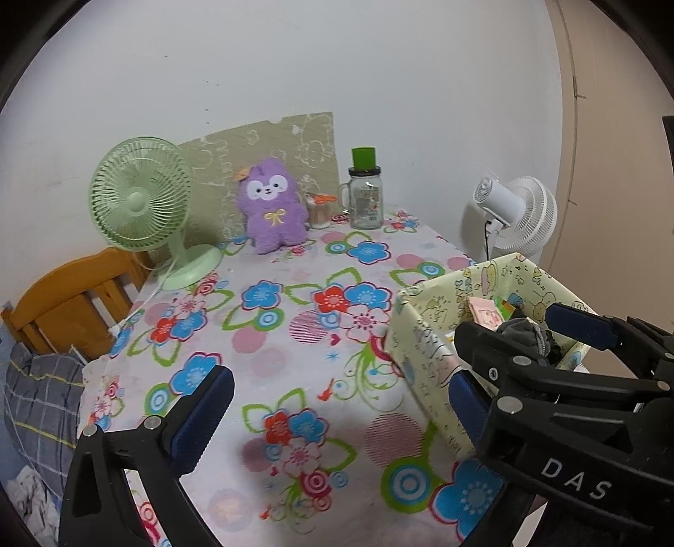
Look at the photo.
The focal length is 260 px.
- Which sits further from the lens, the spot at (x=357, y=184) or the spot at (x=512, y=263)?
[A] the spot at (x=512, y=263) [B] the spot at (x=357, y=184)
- [B] the spot at (x=357, y=184)
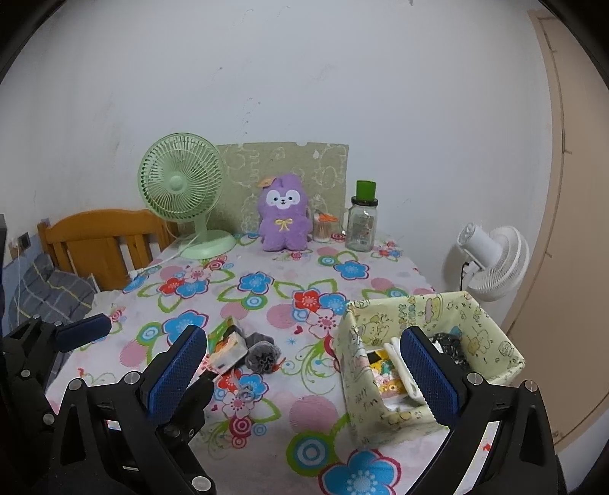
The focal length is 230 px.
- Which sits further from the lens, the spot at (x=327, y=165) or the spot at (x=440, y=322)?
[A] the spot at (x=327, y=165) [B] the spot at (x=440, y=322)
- [A] the spot at (x=327, y=165)
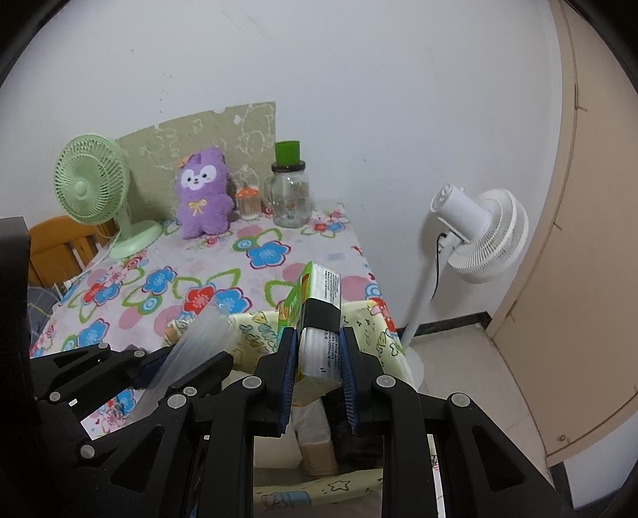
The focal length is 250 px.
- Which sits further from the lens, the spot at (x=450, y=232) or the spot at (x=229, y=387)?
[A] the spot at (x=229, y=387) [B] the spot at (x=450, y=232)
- [B] the spot at (x=450, y=232)
